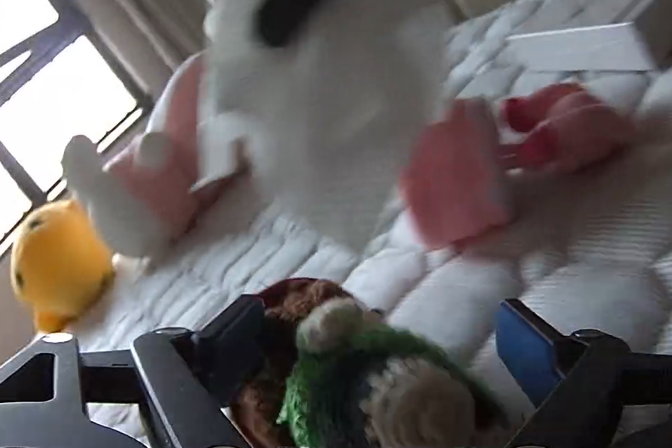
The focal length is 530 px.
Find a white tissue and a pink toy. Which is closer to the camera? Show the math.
White tissue: at (326, 114), depth: about 19.3 cm
Pink toy: at (451, 183), depth: about 23.1 cm
Depths: 19.3 < 23.1
Closer: white tissue
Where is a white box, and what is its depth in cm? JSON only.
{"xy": [615, 22], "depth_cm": 26.2}
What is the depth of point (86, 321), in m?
0.799
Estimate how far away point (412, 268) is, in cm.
26.6
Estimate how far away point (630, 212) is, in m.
0.186
